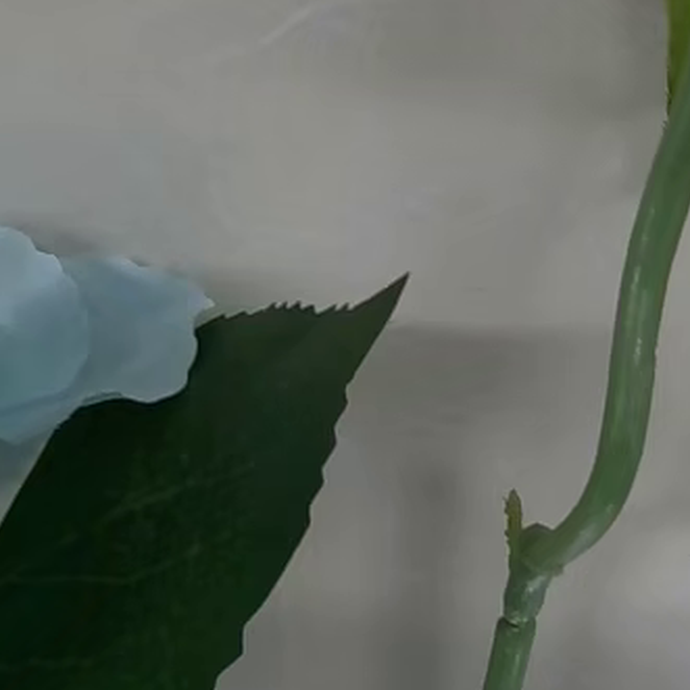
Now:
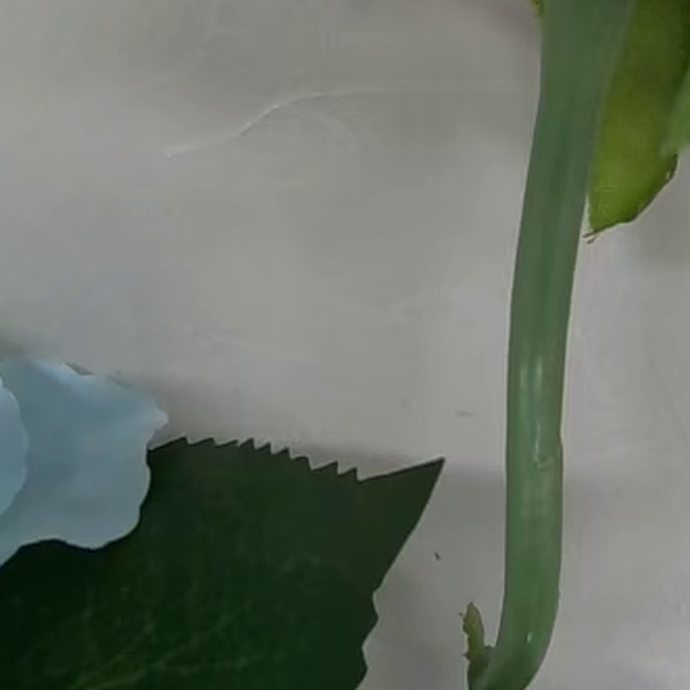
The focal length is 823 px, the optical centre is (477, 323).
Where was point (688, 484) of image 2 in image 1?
[677, 343]
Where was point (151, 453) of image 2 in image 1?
[198, 329]
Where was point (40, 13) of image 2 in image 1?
out of view
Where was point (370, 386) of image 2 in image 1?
[388, 263]
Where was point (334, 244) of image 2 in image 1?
[351, 134]
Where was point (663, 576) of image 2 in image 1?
[658, 428]
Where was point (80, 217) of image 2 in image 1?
[125, 120]
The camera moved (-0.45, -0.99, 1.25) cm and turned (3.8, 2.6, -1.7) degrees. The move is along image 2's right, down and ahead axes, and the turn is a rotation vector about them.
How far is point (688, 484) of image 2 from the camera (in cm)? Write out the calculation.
In image 1: (677, 343)
Lens distortion: small
Corrected for the turn = (677, 343) rotated by (-3.8, -2.6, 1.7) degrees = (637, 403)
Disparity in y = 403 − 484 = -81 px
Pixels from centre = 403 − 323 = 80 px
Depth = (focal length × move down − pixels from centre × move ahead) / disparity = (823 × (-0.99) − 80 × 1.25) / (-81) = (-814.77 − 100) / (-81) = -914.77 / (-81) = 11.3 cm
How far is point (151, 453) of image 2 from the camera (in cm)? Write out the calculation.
In image 1: (198, 329)
Lens distortion: small
Corrected for the turn = (198, 329) rotated by (-3.8, -2.6, 1.7) degrees = (154, 375)
Disparity in y = 375 − 453 = -78 px
Pixels from centre = 375 − 323 = 52 px
Depth = (focal length × move down − pixels from centre × move ahead) / disparity = (823 × (-0.99) − 52 × 1.25) / (-78) = (-814.77 − 65) / (-78) = -879.77 / (-78) = 11.3 cm
